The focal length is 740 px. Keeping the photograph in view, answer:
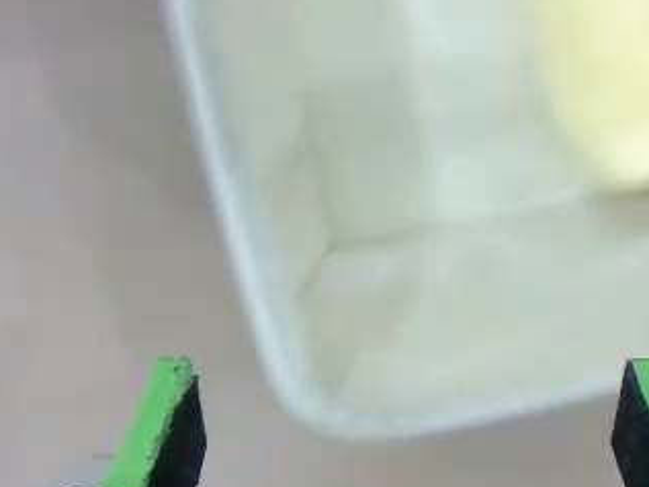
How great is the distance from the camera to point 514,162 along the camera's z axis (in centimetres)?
30.7

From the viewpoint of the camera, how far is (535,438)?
350 millimetres

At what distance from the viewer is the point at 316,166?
30.9 centimetres

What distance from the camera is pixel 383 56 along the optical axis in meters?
0.30

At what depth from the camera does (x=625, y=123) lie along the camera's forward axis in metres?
0.24

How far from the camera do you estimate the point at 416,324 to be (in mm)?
250

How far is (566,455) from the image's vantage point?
1.155 feet

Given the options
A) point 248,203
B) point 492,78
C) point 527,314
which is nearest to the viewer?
point 248,203

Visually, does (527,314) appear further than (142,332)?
No

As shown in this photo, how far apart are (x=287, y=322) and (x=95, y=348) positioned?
0.18m

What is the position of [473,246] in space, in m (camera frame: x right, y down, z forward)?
(0.060, 0.001, 0.296)

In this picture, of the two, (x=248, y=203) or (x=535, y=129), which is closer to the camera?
(x=248, y=203)

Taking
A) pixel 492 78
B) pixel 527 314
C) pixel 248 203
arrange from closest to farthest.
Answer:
1. pixel 248 203
2. pixel 527 314
3. pixel 492 78

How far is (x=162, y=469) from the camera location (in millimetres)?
116

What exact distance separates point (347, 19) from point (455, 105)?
0.06 metres

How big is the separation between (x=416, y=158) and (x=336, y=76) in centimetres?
4.8

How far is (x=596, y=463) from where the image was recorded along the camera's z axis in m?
0.35

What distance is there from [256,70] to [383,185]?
10.0 cm

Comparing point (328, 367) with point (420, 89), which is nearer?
point (328, 367)

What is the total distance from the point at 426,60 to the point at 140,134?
0.13 metres

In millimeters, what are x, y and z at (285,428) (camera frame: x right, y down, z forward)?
(-20, 89, 352)

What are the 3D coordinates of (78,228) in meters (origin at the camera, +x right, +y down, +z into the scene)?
(-0.113, -0.006, 0.329)

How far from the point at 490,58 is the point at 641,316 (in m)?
0.13
